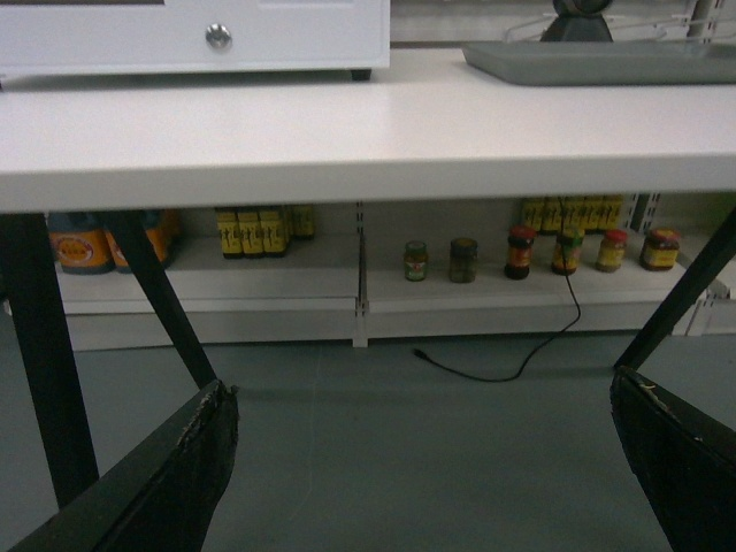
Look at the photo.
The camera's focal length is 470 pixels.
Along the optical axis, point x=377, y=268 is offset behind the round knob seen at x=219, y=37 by 92.8 centimetres.
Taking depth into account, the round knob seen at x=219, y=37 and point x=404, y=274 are 93.7 centimetres apart.
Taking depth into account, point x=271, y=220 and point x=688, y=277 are 100.6 centimetres apart.
